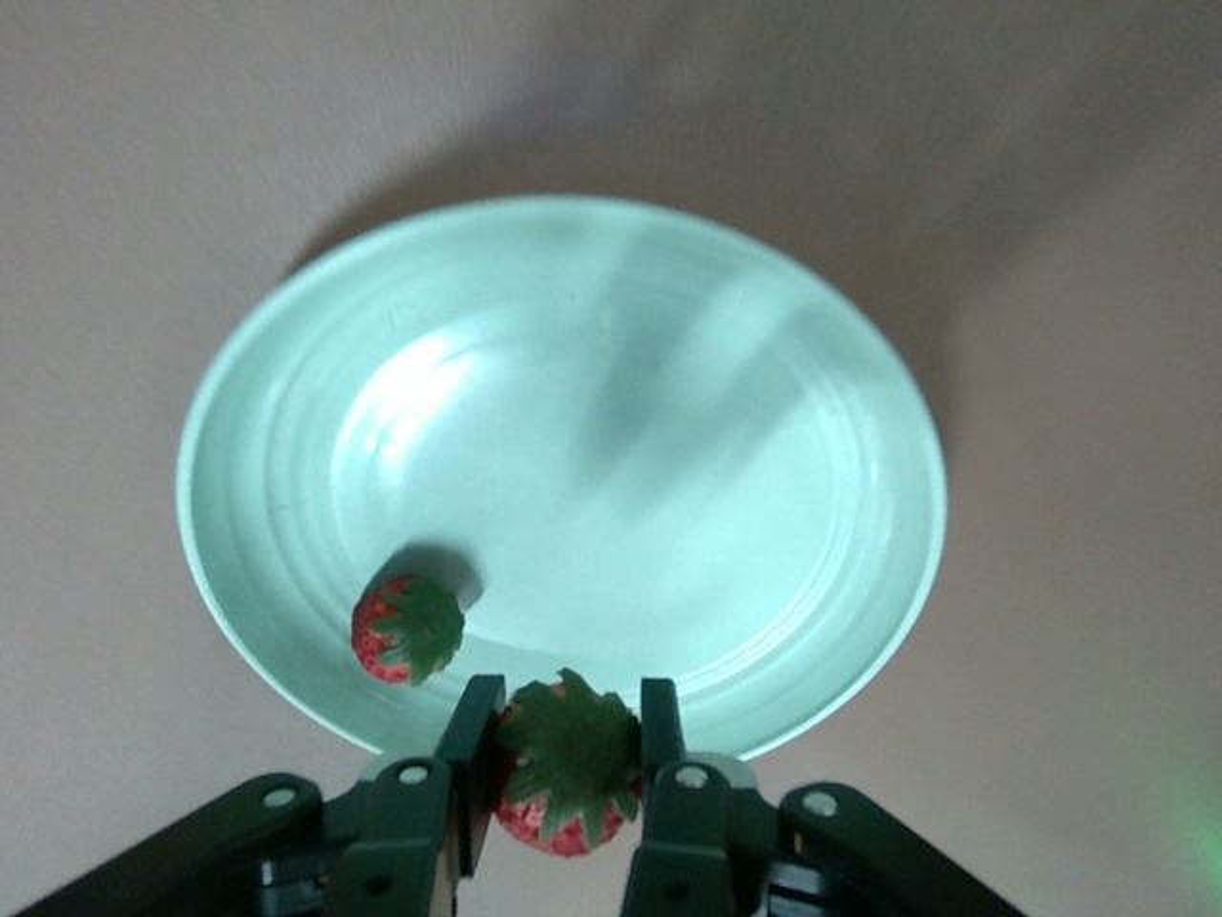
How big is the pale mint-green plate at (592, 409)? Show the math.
True span ≈ 18.7 cm
Edge pixels: (178, 469), (944, 481)
Apparent span = √((944 - 178)² + (481 - 469)²) = 766 px
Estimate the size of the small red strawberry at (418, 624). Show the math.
True span ≈ 3.1 cm
Edge pixels: (357, 655), (456, 606)
Apparent span = √((456 - 357)² + (655 - 606)²) = 110 px
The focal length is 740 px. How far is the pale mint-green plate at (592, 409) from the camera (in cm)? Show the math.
Distance = focal length × true span / apparent span = 740 × 18.7 / 766 = 18.1 cm
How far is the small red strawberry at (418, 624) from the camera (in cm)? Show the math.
Distance = focal length × true span / apparent span = 740 × 3.1 / 110 = 20.9 cm
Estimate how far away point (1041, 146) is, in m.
0.164
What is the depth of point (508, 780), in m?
0.133
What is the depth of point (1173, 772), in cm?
30.1
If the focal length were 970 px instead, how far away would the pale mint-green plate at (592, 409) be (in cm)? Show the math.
Distance = focal length × true span / apparent span = 970 × 18.7 / 766 = 23.7 cm
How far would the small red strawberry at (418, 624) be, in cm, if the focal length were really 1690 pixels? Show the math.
Distance = focal length × true span / apparent span = 1690 × 3.1 / 110 = 47.6 cm
